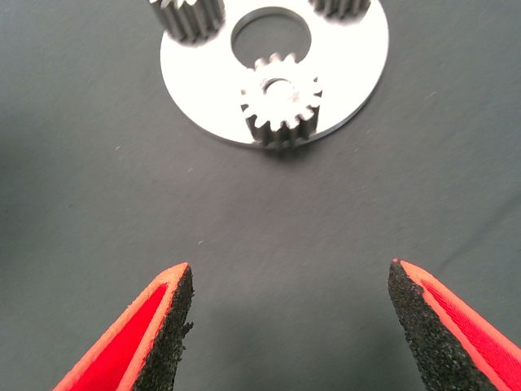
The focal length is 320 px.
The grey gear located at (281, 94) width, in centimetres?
3.7 centimetres.

